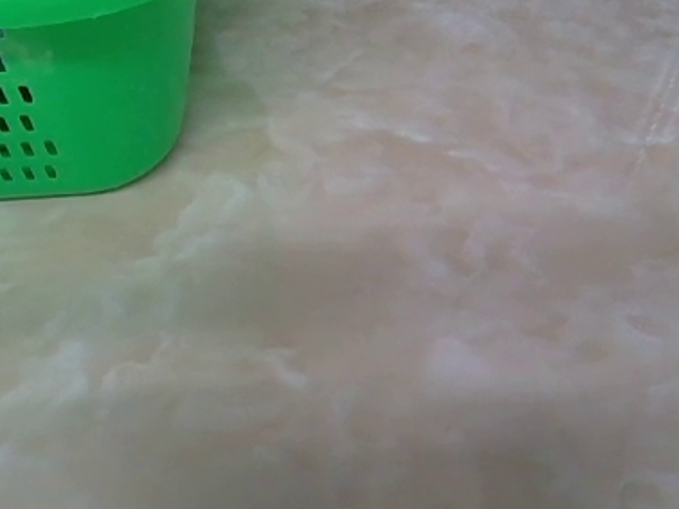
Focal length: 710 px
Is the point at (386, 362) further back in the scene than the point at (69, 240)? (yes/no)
No
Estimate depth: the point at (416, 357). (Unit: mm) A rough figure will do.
Roughly 210 millimeters
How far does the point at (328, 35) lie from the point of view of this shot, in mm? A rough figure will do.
Roughly 335 millimeters
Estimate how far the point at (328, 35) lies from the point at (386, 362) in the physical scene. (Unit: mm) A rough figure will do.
Roughly 186 millimeters
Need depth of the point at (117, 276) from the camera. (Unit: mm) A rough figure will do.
Roughly 231 millimeters
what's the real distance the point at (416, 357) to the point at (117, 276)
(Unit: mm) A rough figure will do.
Roughly 100 millimeters
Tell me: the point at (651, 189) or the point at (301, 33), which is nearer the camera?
The point at (651, 189)
